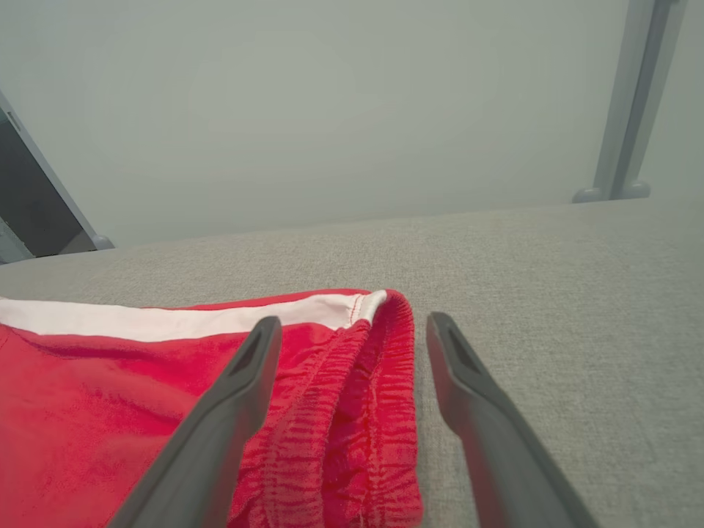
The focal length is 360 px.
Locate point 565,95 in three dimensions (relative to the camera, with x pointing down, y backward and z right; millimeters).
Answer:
(-225, -479, 285)

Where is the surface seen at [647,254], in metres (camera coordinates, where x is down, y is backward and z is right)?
(-0.006, -0.224, 0.185)

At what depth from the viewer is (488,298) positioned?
21.4 cm

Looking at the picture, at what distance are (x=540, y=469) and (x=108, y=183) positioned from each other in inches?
31.36

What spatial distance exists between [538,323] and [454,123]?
1.331ft

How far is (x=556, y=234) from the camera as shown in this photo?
263 millimetres

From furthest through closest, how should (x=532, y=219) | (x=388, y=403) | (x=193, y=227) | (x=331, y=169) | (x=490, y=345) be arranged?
(x=193, y=227)
(x=331, y=169)
(x=532, y=219)
(x=490, y=345)
(x=388, y=403)

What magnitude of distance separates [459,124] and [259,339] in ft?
1.68

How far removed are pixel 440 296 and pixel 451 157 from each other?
0.39 m

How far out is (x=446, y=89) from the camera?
49.4 cm

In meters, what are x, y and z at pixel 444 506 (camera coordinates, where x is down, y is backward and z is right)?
(0.087, -0.129, 0.033)

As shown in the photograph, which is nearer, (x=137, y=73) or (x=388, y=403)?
(x=388, y=403)

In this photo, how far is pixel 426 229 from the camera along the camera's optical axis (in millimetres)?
302

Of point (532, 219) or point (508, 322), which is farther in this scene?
point (532, 219)

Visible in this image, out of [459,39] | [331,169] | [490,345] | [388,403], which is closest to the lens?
[388,403]

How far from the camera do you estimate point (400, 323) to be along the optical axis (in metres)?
0.17

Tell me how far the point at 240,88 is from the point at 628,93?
0.53 metres

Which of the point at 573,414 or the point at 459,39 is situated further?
the point at 459,39

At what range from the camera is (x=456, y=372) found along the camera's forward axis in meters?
0.08

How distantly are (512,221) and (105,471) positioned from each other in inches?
11.67

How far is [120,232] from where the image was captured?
73.5 centimetres

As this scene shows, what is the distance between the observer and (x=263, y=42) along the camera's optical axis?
486 mm

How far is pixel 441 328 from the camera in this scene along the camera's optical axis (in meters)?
0.10
